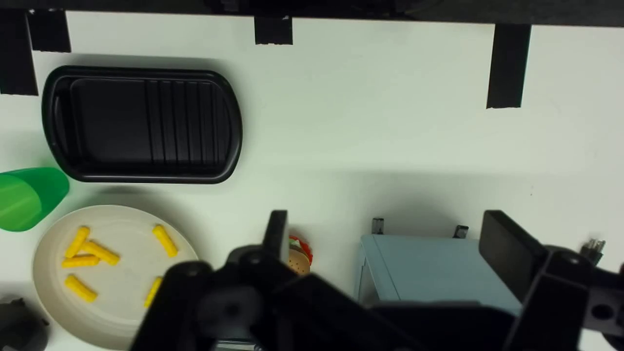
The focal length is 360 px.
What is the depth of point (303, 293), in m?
0.092
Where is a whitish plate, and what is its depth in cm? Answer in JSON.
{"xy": [124, 280], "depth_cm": 56.6}
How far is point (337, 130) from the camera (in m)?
0.513
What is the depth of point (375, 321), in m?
0.079
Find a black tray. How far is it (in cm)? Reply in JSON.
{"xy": [112, 122], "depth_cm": 49.5}
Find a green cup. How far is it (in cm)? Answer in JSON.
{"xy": [46, 190], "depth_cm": 46.1}
